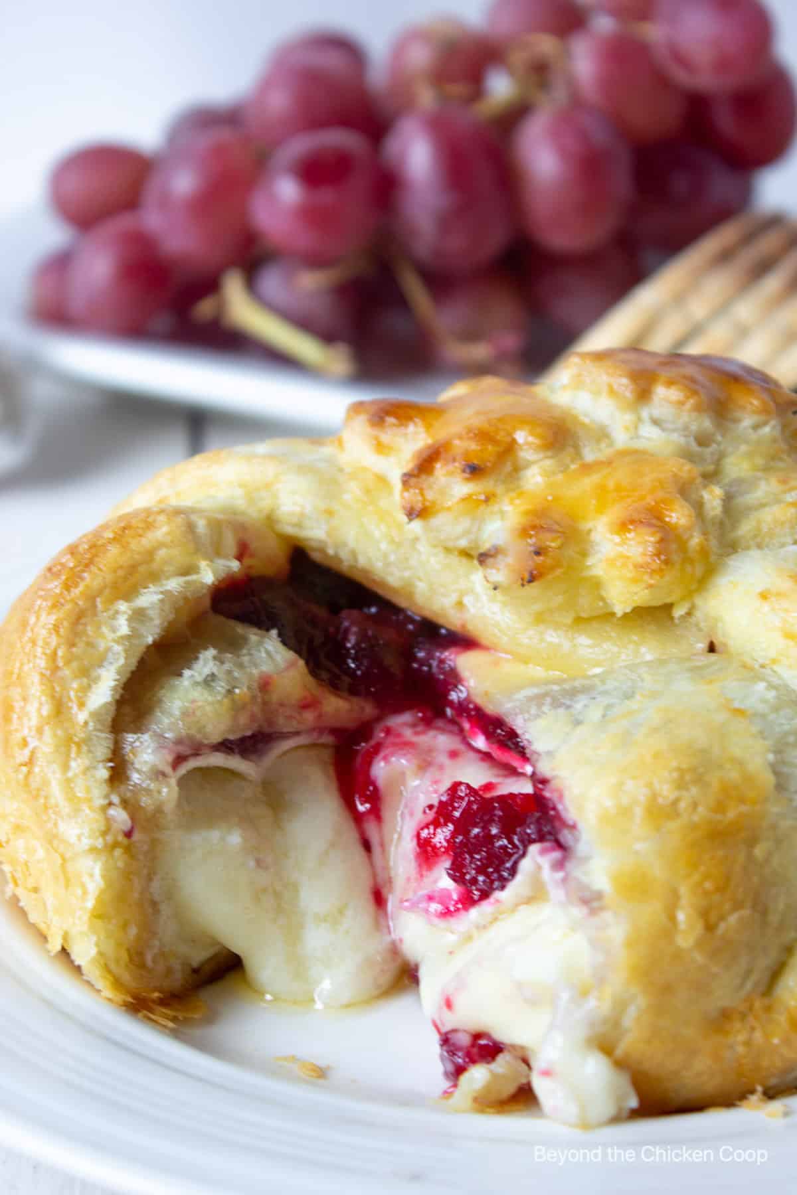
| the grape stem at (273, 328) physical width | 0.5 cm |
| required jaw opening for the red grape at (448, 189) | 1.8 cm |
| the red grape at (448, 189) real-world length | 2.5 cm |
